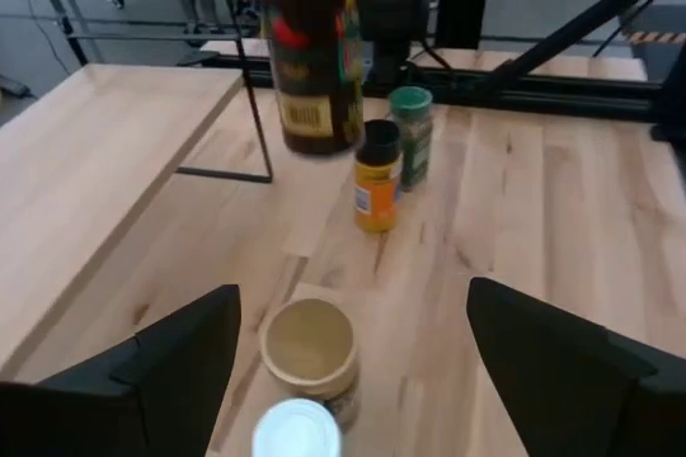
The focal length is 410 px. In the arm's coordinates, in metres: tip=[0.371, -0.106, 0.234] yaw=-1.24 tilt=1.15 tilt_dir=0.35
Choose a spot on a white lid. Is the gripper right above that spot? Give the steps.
White lid: pixel (296, 432)
Where the gripper would land: below the picture
Offset right in the picture ≈ -0.026 m
Offset up in the picture ≈ 0.014 m
Picture right, in the arm's axes = (cos(yaw), sin(yaw)) = (cos(-1.24), sin(-1.24)) = (0.325, -0.946)
Picture up, in the arm's axes = (-sin(yaw), cos(yaw)) = (0.946, 0.325)
Move = offset right · picture right + offset up · picture up = -0.026 · (0.325, -0.946) + 0.014 · (0.946, 0.325) = (0.005, 0.029) m
Target = tip + move = (0.371, -0.106) + (0.005, 0.029) = (0.376, -0.077) m
Distance to move = √(0.005² + 0.029²) = 0.029 m
Lined up (within 0.02 m)? 0.029 ≥ 0.02, so no
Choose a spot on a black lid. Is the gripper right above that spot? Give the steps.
Black lid: pixel (379, 152)
Where the gripper would land: below the picture
Offset right in the picture ≈ 0.040 m
Offset up in the picture ≈ 0.251 m
Picture right, in the arm's axes = (cos(yaw), sin(yaw)) = (cos(-1.24), sin(-1.24)) = (0.325, -0.946)
Picture up, in the arm's axes = (-sin(yaw), cos(yaw)) = (0.946, 0.325)
Move = offset right · picture right + offset up · picture up = 0.040 · (0.325, -0.946) + 0.251 · (0.946, 0.325) = (0.250, 0.044) m
Target = tip + move = (0.371, -0.106) + (0.250, 0.044) = (0.621, -0.062) m
Distance to move = √(0.250² + 0.044²) = 0.254 m
Lined up (within 0.02 m)? 0.254 ≥ 0.02, so no
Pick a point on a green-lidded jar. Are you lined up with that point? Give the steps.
Green-lidded jar: pixel (409, 99)
Where the gripper would land: below the picture
Offset right in the picture ≈ 0.079 m
Offset up in the picture ≈ 0.331 m
Picture right, in the arm's axes = (cos(yaw), sin(yaw)) = (cos(-1.24), sin(-1.24)) = (0.325, -0.946)
Picture up, in the arm's axes = (-sin(yaw), cos(yaw)) = (0.946, 0.325)
Move = offset right · picture right + offset up · picture up = 0.079 · (0.325, -0.946) + 0.331 · (0.946, 0.325) = (0.339, 0.033) m
Target = tip + move = (0.371, -0.106) + (0.339, 0.033) = (0.710, -0.073) m
Distance to move = √(0.339² + 0.033²) = 0.341 m
Lined up (within 0.02 m)? 0.341 ≥ 0.02, so no
